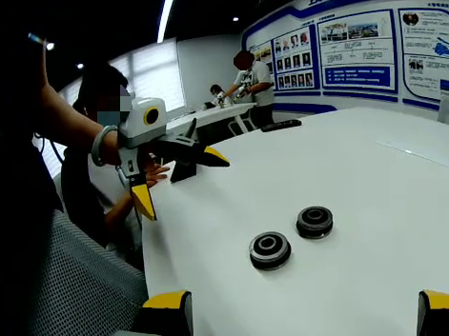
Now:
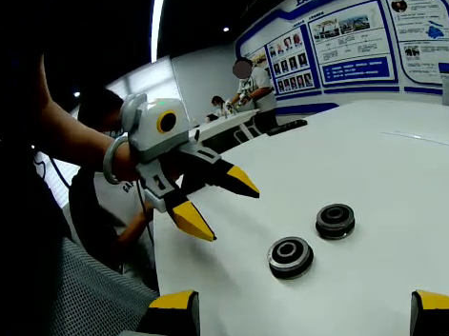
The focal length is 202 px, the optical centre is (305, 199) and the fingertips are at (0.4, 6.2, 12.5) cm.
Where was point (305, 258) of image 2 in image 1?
[284, 253]
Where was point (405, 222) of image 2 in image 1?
[381, 229]
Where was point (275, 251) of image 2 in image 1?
[257, 244]
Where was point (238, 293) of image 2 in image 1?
[218, 278]
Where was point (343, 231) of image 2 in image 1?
[321, 232]
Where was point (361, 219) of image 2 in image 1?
[340, 222]
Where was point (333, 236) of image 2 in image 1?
[311, 235]
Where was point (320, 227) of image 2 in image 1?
[300, 225]
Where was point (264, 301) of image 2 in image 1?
[243, 288]
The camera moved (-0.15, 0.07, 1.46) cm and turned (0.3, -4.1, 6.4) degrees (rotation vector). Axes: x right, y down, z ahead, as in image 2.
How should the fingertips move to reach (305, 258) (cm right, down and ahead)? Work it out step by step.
Same point in image 1: (284, 253)
Lens distortion: small
Corrected for the turn = (284, 253) rotated by (-0.3, 4.1, -6.4) degrees = (305, 255)
Parallax in y = 255 − 258 = -3 px, too small to triangulate
Depth by eye ≈ 18.1 cm
Right of the camera ≈ 0.1 cm
Down from the camera ≈ 5.5 cm
From the fingertips = (right, down, depth) − fingertips = (0.1, 5.5, 18.1) − (0.4, 6.2, 12.5) = (-0.3, -0.7, 5.6) cm
Between the fingers? no
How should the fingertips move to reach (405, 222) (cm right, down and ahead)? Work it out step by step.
Same point in image 1: (381, 229)
Lens distortion: too large to triangulate
Depth by eye ≈ 21.0 cm
Right of the camera ≈ 11.5 cm
Down from the camera ≈ 2.6 cm
From the fingertips = (right, down, depth) − fingertips = (11.5, 2.6, 21.0) − (0.4, 6.2, 12.5) = (11.1, -3.6, 8.5) cm
Between the fingers? no
